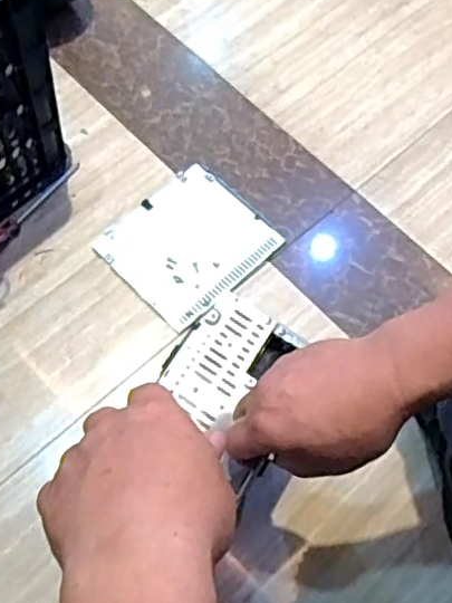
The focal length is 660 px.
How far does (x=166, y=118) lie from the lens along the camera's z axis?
2.919ft

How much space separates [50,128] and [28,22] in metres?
0.16

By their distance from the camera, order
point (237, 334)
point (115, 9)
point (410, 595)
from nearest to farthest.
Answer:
point (237, 334) → point (410, 595) → point (115, 9)

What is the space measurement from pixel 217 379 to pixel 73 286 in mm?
305

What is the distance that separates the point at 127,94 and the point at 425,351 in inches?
25.77

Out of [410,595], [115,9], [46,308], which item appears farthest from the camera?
[115,9]

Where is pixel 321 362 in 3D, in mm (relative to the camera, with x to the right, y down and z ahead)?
(57, 37, 406)

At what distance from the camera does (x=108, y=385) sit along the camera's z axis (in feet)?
2.40

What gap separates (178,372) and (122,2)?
0.66 m

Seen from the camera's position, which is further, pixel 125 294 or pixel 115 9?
pixel 115 9

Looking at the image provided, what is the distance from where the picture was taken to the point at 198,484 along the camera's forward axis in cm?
26.8

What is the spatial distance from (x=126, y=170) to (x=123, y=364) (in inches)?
10.34

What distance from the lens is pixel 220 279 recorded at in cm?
78.9

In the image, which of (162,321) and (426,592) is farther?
(162,321)

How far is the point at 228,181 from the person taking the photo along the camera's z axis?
85.3cm

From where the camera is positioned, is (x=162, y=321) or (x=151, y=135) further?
(x=151, y=135)

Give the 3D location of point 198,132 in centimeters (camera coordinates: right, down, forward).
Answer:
(-3.8, -22.0, 88.5)

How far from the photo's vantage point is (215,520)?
26.0 centimetres

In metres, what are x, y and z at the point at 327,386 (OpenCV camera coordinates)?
(0.059, 0.051, 0.394)

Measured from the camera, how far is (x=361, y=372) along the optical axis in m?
0.39

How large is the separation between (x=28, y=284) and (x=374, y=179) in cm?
45.1

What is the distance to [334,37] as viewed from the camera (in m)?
0.98

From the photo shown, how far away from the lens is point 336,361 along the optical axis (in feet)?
1.31
